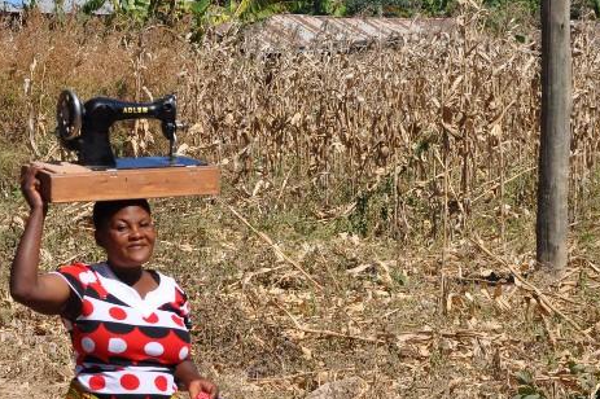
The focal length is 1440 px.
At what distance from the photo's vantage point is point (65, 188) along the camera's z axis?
3743 millimetres

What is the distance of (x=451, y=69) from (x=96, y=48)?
3743 millimetres

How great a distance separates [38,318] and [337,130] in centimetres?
477

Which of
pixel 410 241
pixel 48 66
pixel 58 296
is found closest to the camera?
pixel 58 296

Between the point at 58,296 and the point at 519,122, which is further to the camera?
the point at 519,122

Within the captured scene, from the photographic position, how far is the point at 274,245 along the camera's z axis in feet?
28.8

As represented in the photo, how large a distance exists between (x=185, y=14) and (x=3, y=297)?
31.0 feet

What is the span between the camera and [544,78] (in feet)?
33.3

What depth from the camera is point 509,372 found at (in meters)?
7.08

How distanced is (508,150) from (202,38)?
11.5 ft

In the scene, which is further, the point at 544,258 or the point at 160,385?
the point at 544,258

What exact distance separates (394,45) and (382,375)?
6895 millimetres

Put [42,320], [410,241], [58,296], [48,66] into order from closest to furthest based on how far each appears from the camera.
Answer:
1. [58,296]
2. [42,320]
3. [410,241]
4. [48,66]

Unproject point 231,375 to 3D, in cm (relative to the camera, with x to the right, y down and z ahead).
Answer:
(-38, 97, 796)

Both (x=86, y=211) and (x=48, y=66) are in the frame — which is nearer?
(x=86, y=211)

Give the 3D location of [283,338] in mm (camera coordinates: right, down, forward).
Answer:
(-94, 788, 8160)

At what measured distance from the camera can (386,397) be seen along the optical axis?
24.0 feet

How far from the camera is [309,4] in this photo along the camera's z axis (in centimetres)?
3728

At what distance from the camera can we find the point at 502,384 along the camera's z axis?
7082 mm

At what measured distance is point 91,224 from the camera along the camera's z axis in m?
10.1

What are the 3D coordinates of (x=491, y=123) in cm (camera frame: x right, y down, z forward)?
(157, -62, 1209)

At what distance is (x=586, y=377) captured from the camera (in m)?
6.60

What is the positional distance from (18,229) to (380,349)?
11.2 ft
